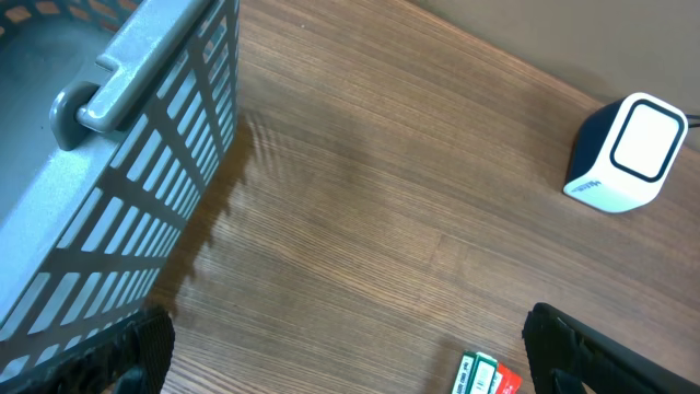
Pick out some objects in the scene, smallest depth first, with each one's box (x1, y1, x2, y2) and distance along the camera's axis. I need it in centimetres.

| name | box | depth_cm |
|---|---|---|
| gray plastic basket | [0, 0, 238, 382] | 16.5 |
| white and navy cube device | [563, 93, 688, 213] | 40.2 |

